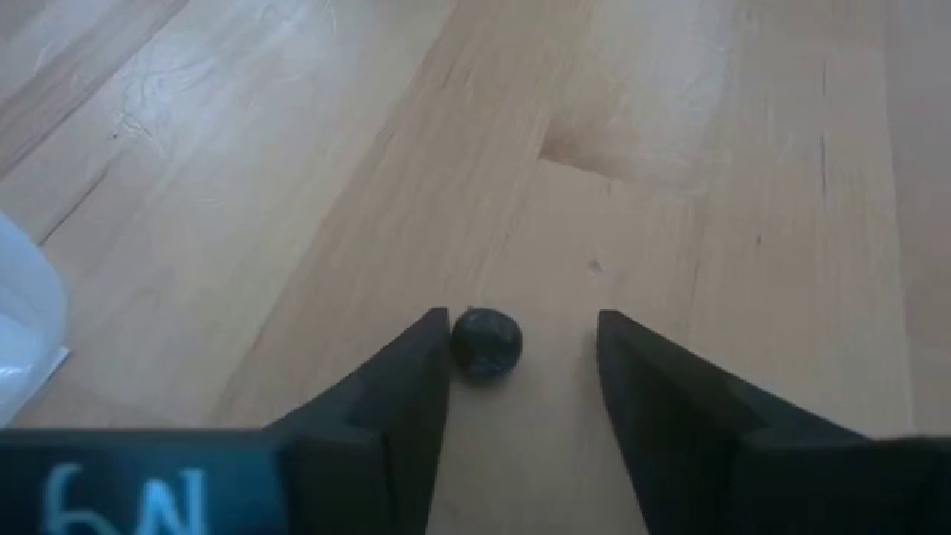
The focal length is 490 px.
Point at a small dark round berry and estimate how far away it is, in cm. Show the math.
Location: (486, 342)
Opposite edges: (450, 347), (522, 347)
Size in pixels = 522 − 450 = 72 px
Actual size ≈ 1.5 cm
Distance from the camera = focal length × actual size / size in pixels = 490 × 1.5 / 72 = 10.2 cm
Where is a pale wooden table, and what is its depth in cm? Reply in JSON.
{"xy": [269, 195], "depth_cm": 12.2}
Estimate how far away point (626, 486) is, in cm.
8.9
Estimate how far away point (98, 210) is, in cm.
12.0
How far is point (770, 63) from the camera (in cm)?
14.8
